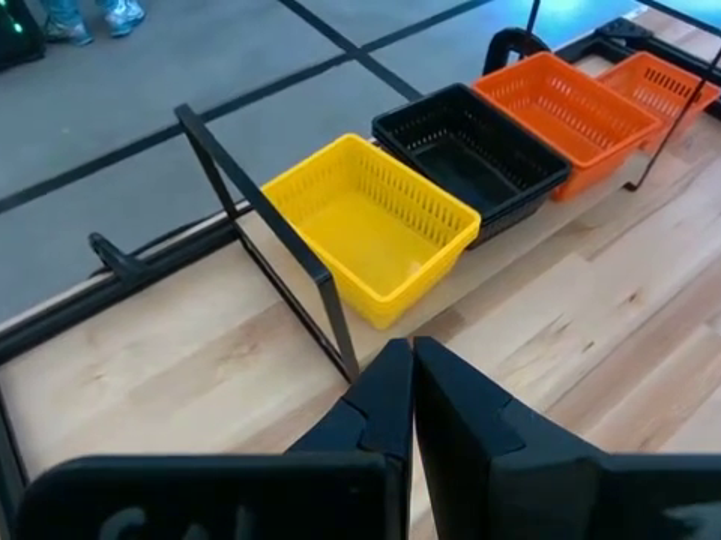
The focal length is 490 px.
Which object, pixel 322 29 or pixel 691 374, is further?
pixel 322 29

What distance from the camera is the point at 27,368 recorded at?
44.0 centimetres

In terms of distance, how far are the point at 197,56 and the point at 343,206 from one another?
218.1cm

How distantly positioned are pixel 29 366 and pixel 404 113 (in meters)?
0.42

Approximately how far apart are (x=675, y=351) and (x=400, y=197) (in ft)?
0.94

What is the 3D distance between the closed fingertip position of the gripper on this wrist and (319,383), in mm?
331

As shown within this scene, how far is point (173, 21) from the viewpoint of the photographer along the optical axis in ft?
8.13

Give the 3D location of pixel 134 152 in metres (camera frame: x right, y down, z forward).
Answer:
(-0.884, -0.461, 1.903)

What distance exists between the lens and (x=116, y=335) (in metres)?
0.46

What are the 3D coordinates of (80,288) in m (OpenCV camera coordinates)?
(-0.275, 0.018, 0.476)

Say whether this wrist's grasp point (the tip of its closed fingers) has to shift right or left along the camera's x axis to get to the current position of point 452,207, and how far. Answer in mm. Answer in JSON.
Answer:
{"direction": "right", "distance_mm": 65}

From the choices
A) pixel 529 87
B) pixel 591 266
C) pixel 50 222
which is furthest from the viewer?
pixel 50 222

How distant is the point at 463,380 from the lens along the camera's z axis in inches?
3.19

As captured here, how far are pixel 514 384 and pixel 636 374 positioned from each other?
0.11 meters

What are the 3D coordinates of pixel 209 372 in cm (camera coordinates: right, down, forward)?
(-13.5, 9.2, 43.5)

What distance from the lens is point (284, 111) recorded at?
2.03 metres

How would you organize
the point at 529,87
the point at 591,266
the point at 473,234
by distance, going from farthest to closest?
the point at 529,87 > the point at 591,266 > the point at 473,234

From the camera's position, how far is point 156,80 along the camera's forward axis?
2.18m

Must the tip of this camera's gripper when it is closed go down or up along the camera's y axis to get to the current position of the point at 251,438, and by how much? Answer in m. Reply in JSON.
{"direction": "down", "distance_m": 0.120}

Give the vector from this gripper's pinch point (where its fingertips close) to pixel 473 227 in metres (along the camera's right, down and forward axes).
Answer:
(0.079, -0.054, 0.276)

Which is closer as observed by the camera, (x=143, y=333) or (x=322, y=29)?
(x=143, y=333)

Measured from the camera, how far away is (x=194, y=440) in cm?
40.0

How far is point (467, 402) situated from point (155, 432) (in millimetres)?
399

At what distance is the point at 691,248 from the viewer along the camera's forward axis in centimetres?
50.8

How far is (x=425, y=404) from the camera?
0.284ft

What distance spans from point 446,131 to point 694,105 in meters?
0.31

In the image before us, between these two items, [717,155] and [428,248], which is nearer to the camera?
[428,248]
